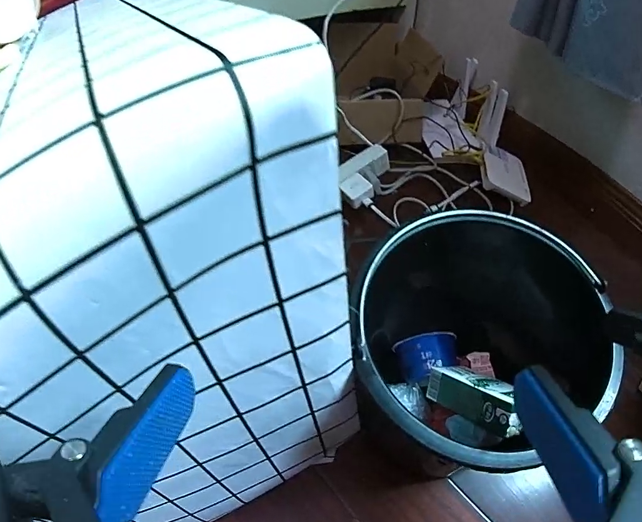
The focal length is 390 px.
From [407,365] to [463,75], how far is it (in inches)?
30.79

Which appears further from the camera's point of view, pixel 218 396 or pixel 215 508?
pixel 215 508

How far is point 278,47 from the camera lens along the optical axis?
121 millimetres

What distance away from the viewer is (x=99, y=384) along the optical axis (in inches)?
5.59

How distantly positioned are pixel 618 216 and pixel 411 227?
25.84 inches

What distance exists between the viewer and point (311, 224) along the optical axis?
0.168 meters

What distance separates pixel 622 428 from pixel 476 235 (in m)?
0.414

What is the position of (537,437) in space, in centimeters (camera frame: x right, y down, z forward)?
(5.8, 4.8, 8.3)

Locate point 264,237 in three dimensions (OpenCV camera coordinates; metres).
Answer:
(-0.023, -0.010, 0.158)

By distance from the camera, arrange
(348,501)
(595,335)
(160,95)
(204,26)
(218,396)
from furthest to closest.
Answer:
(348,501)
(595,335)
(218,396)
(204,26)
(160,95)

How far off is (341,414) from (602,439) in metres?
0.243

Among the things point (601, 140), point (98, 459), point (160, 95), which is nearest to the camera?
point (98, 459)

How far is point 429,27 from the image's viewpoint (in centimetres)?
85.5

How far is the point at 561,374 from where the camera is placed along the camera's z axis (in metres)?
0.323

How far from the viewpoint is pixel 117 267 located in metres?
0.117

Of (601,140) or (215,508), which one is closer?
(215,508)

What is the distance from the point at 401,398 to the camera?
42.5cm

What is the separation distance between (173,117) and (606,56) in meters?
0.635

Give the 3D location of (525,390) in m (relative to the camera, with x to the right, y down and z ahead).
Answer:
(0.058, 0.037, 0.093)

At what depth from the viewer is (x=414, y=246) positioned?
345mm

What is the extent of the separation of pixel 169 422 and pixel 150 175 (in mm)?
73

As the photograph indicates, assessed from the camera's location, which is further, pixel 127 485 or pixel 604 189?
pixel 604 189

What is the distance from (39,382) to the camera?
4.55 inches
